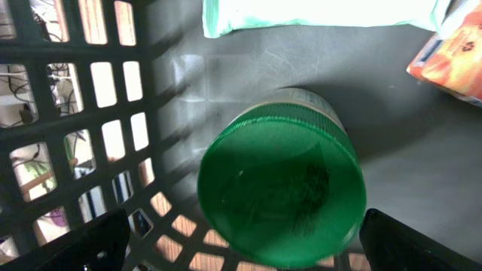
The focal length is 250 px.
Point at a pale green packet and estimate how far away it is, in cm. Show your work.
Location: (230, 15)
Endpoints: (202, 19), (443, 19)
Size in the image = 443 - 202 = 241 px
True size ≈ 12.9 cm
Depth = focal length × true size / size in the image = 250 × 12.9 / 241 = 13.4 cm
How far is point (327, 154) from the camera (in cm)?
8.6
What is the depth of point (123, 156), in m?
0.158
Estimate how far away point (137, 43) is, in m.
0.159
